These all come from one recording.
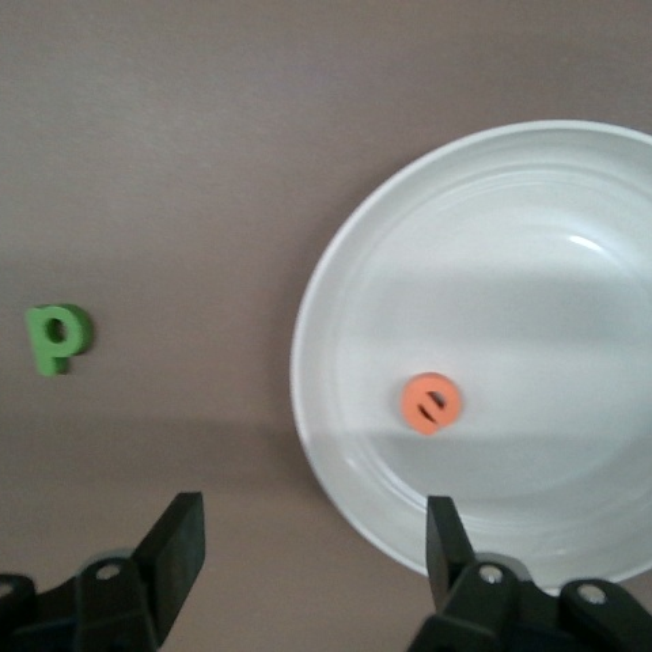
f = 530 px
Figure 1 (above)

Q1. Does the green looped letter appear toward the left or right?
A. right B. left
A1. B

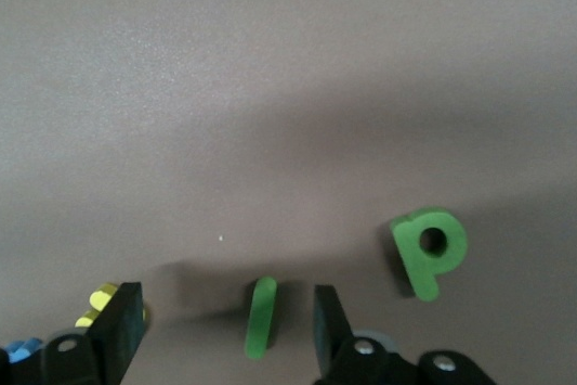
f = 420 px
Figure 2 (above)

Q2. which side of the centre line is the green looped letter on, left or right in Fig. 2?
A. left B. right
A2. B

